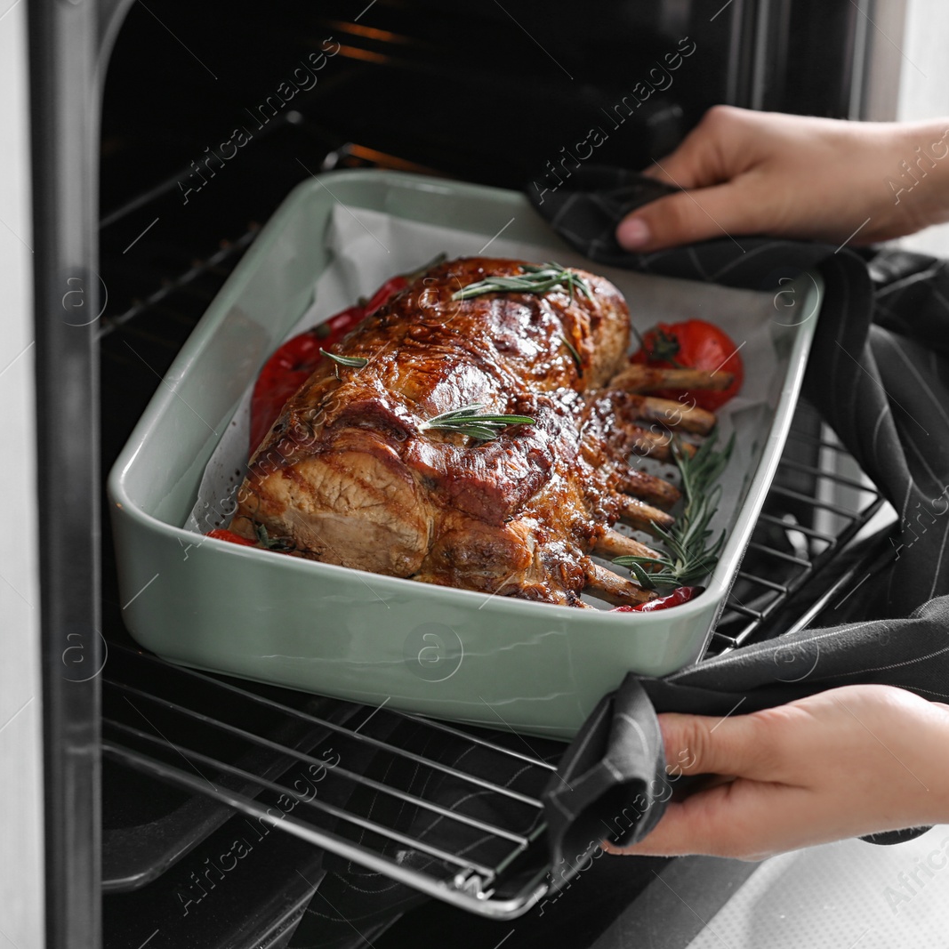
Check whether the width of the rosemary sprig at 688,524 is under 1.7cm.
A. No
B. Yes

A

